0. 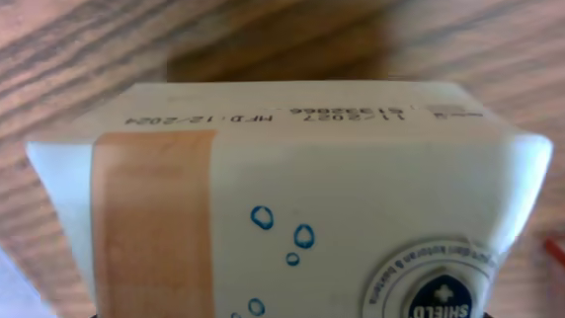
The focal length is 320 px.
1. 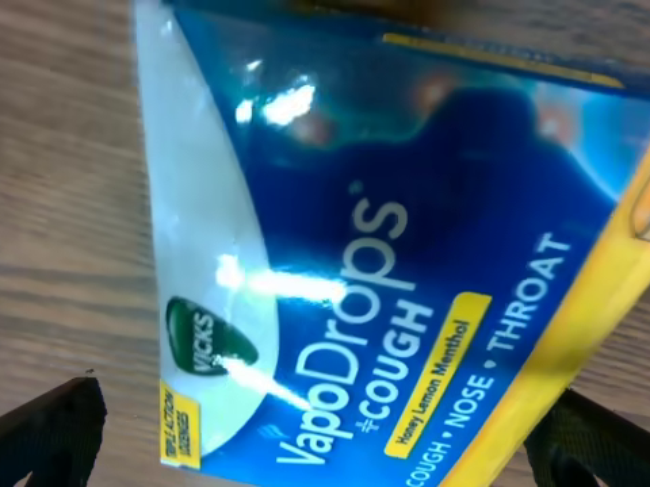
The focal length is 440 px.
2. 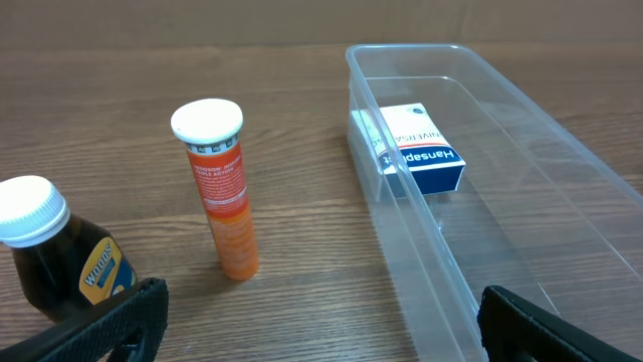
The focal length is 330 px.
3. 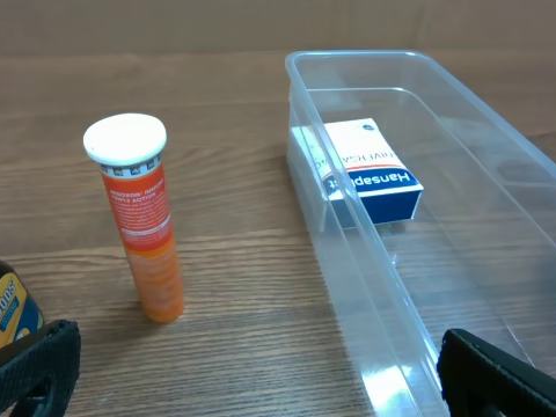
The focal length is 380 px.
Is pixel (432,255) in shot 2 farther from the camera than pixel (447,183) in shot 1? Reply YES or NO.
YES

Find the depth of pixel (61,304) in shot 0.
14.2 centimetres

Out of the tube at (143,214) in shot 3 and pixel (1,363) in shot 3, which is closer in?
pixel (1,363) in shot 3

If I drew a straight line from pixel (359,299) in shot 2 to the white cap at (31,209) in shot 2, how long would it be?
19.6 centimetres

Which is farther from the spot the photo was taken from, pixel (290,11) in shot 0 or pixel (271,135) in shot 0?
pixel (290,11) in shot 0

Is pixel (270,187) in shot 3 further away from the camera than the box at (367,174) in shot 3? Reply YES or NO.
YES

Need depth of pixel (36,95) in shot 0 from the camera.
10.1 centimetres

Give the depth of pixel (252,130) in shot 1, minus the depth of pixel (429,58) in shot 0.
-2.6 centimetres

